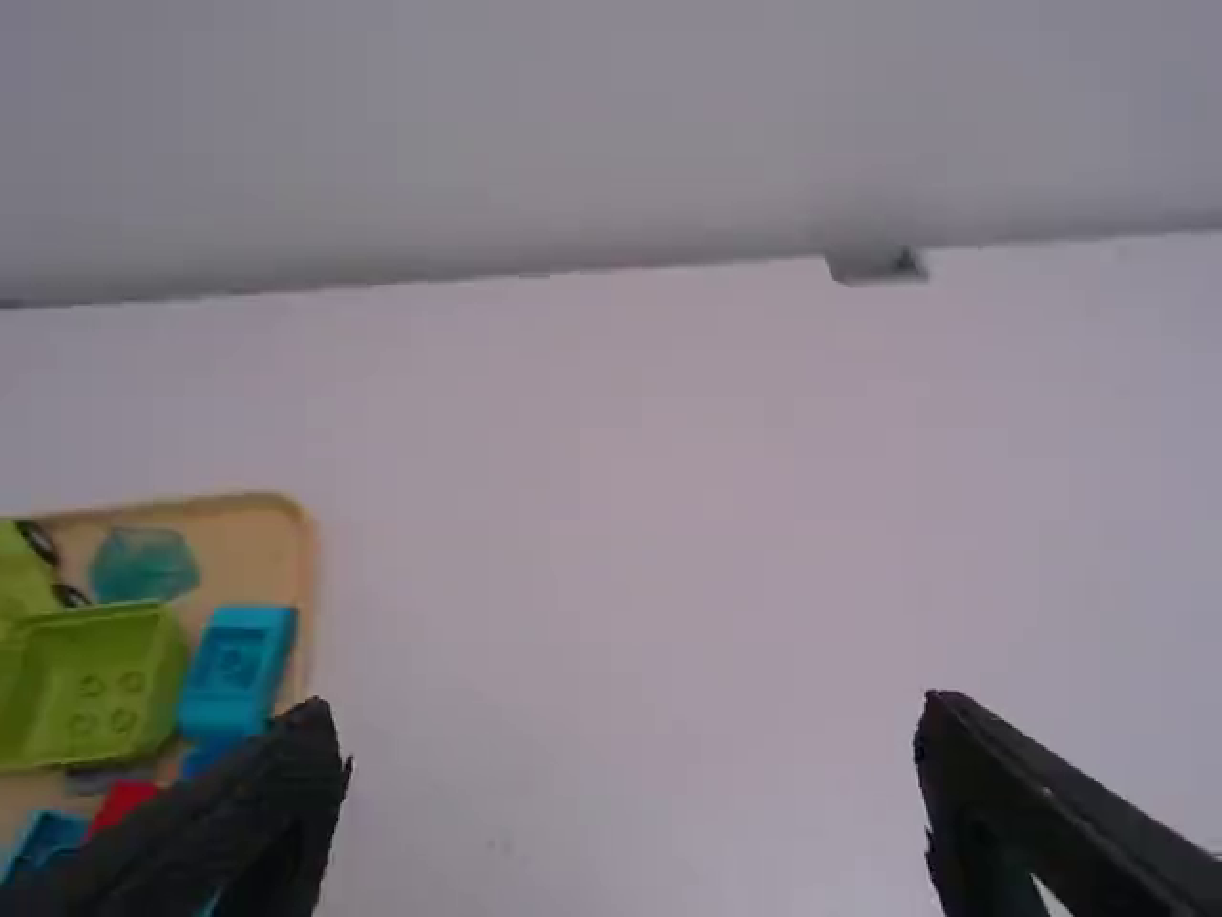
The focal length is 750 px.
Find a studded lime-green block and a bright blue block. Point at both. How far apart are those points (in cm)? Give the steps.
Studded lime-green block: at (94, 690), depth ≈ 31.0 cm
Bright blue block: at (239, 661), depth ≈ 32.3 cm
Difference in the image plane ≈ 5.5 cm
Depth difference = 32.3 - 31.0 = 1.3 cm
Straight-line distance = sqrt(difference in the image plane^2 + depth difference^2) = sqrt(5.5^2 + 1.3^2) = 5.7 cm
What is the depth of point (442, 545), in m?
0.39
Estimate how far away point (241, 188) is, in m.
0.45
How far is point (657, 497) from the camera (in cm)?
40.7
